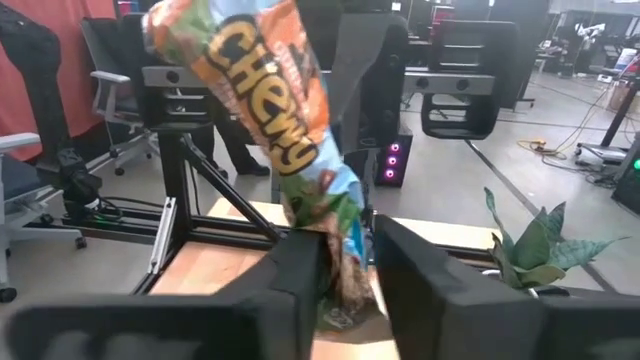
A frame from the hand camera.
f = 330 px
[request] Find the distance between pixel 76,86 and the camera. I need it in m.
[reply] 2.418
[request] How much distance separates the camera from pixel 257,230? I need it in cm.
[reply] 73.5
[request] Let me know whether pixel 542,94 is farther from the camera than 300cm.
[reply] Yes
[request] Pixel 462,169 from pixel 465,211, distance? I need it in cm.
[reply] 90.4
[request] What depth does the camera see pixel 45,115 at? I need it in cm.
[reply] 61.3
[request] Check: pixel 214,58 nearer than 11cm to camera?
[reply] Yes
